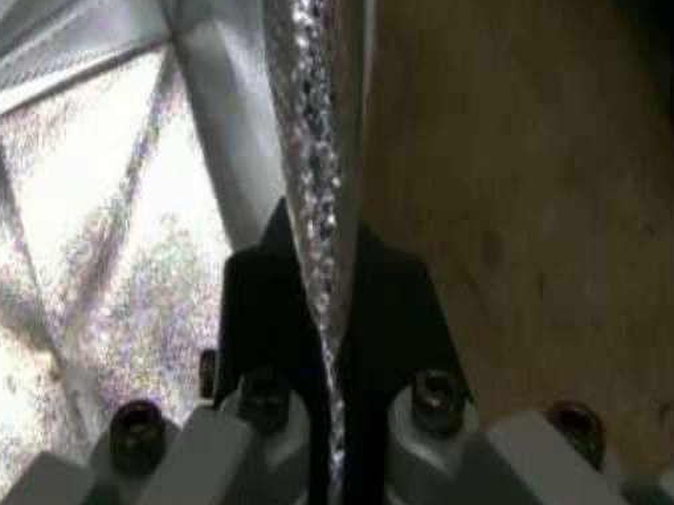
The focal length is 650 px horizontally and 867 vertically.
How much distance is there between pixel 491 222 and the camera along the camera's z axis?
2.746 ft

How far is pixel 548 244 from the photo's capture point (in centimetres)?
85.8

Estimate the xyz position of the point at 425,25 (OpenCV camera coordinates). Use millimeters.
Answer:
(118, -233, 886)

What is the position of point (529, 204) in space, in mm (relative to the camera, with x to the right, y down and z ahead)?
(245, -47, 864)

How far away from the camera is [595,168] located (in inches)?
36.11

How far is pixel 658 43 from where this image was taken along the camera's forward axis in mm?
1014

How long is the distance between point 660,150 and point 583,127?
0.124m

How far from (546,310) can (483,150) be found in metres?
0.170

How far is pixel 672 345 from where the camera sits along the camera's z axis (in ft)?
2.889

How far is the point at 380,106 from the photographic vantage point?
32.39 inches

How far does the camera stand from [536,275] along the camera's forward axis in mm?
839

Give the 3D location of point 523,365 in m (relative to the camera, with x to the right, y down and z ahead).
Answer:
(0.218, 0.099, 0.797)

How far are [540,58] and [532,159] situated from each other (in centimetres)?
12.7

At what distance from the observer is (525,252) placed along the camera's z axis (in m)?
0.842

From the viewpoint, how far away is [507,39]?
92.5cm
